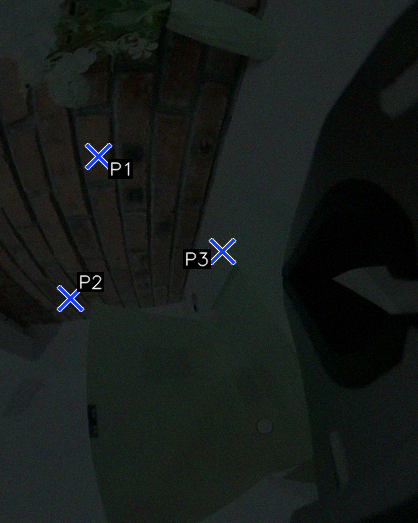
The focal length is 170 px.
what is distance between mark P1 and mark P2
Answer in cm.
44.9 centimeters.
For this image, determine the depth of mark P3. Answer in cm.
33.8 centimeters.
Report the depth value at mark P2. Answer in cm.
44.4 centimeters.
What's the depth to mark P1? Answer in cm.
21.9 centimeters.
